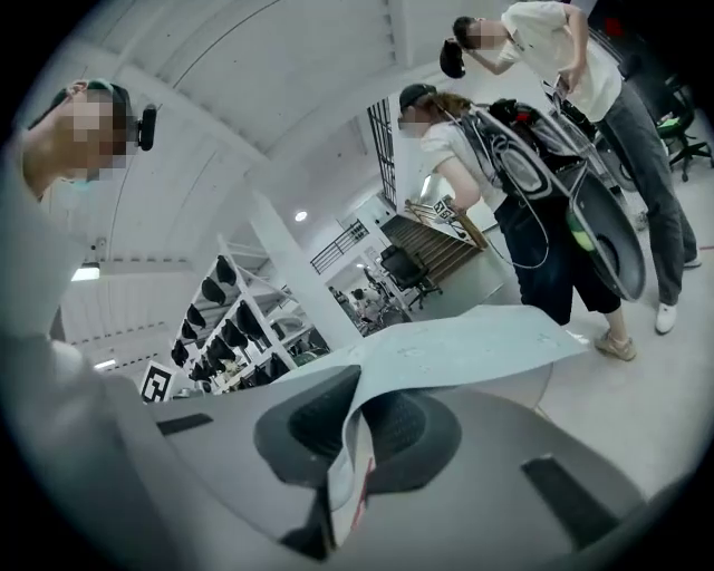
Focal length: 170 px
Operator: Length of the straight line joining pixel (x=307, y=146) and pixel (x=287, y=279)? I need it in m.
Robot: Approx. 1.49 metres.
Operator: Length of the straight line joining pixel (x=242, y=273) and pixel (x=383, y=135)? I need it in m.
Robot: Approx. 4.23 metres.
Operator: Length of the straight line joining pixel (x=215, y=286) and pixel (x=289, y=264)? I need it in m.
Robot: Approx. 0.66 metres.
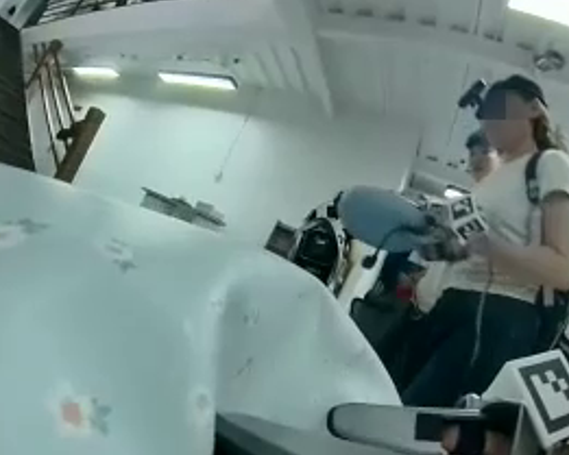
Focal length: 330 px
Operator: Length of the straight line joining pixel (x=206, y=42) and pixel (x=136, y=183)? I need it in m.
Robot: Approx. 2.04 metres.
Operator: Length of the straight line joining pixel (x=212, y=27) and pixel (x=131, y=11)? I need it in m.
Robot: Approx. 1.40 metres.
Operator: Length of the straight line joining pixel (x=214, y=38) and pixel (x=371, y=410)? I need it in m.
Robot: Approx. 3.78 metres.
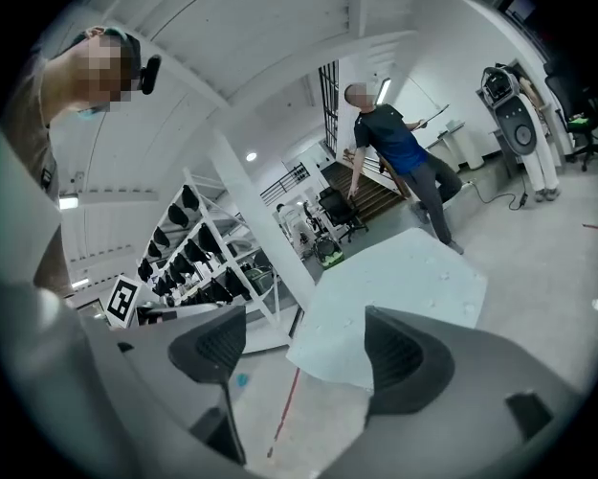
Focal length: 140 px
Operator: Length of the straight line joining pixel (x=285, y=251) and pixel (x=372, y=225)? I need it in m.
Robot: Approx. 1.85 metres.
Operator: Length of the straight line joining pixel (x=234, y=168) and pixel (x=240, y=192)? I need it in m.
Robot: Approx. 0.33 metres.
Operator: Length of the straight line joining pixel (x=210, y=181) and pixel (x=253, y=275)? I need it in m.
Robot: Approx. 1.10 metres.
